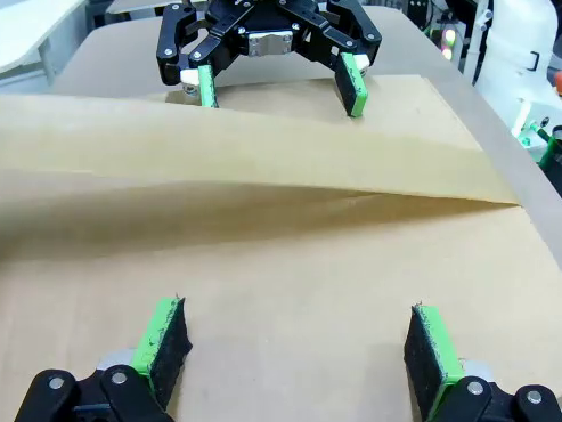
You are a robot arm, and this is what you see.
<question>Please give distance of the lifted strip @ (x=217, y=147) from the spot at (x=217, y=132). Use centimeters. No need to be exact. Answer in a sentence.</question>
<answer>A string stretched from the lifted strip @ (x=217, y=147) to the spot at (x=217, y=132) would measure 1 cm.</answer>
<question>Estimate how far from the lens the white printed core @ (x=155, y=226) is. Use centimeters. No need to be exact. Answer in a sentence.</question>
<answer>I'd need a view that shows the white printed core, and this one doesn't.</answer>
